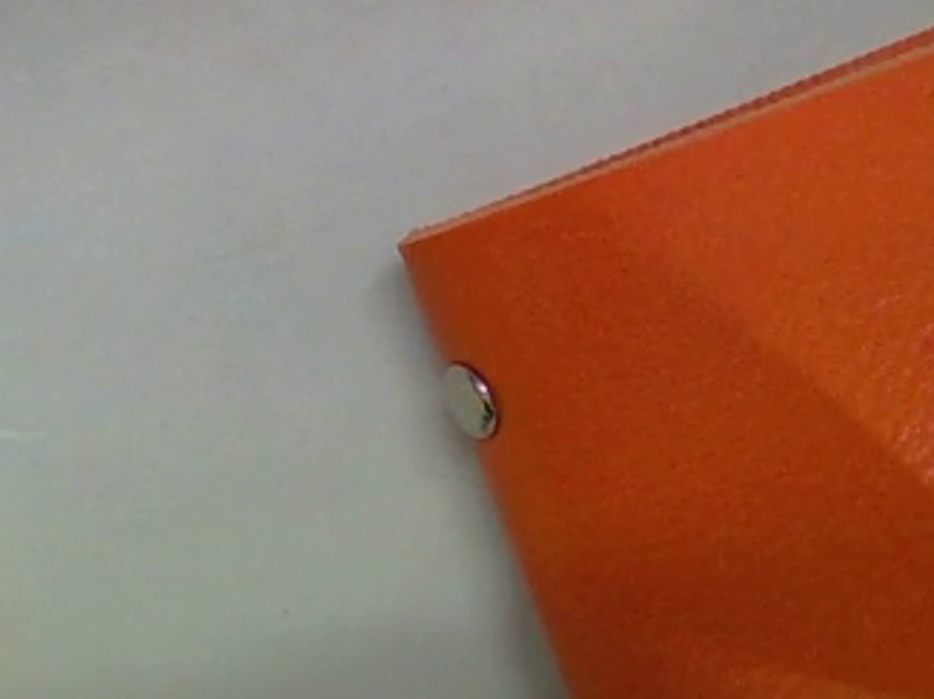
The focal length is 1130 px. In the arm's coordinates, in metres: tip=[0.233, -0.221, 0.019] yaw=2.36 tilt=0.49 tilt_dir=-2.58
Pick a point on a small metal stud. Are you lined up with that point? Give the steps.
Small metal stud: at (468, 393)
Going straight down, the gripper lands at: (451, 617)
Offset right in the image ≈ 0.001 m
Offset up in the image ≈ 0.021 m
Image right, in the arm's axes = (cos(yaw), sin(yaw)) = (cos(2.36), sin(2.36)) = (-0.710, 0.704)
Image up, in the arm's axes = (-sin(yaw), cos(yaw)) = (-0.704, -0.710)
Move = offset right × image right + offset up × image up = 0.001 × (-0.710, 0.704) + 0.021 × (-0.704, -0.710) = (-0.015, -0.014) m
Target = tip + move = (0.233, -0.221) + (-0.015, -0.014) = (0.218, -0.235) m
Length of the move = √((-0.015)² + (-0.014)²) = 0.021 m
Lined up (within 0.02 m)? 0.021 ≥ 0.02, so no
